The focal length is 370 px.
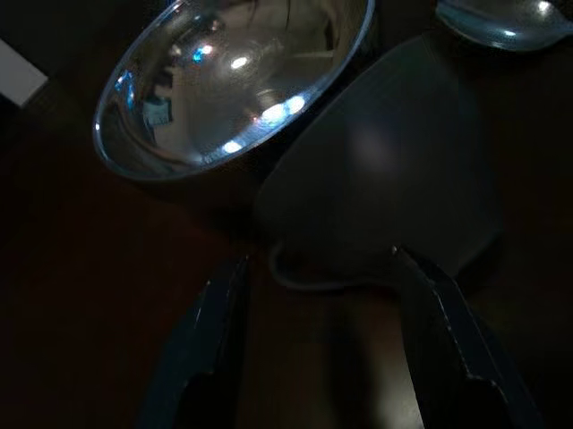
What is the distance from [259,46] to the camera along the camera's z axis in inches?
8.14

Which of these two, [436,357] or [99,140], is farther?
[99,140]

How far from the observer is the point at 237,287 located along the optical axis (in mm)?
85

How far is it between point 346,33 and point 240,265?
0.131m

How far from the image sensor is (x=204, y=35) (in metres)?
0.220

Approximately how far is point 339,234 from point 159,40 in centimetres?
18.3

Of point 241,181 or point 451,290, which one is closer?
point 451,290

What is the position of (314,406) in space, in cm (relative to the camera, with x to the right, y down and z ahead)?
(0.9, 7.0, 12.9)

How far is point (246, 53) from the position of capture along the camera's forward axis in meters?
0.209

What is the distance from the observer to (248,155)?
0.109m

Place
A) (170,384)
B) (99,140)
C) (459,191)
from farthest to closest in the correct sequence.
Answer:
(99,140), (459,191), (170,384)

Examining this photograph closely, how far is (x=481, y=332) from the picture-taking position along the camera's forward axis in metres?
0.070

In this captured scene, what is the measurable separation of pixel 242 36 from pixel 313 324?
0.553 feet

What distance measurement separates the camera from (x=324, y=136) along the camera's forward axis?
0.102m

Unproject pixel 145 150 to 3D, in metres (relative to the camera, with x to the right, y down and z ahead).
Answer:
(-0.077, -0.034, 0.194)

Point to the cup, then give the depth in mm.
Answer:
(384,179), 107 mm

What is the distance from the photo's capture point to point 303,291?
15.1cm
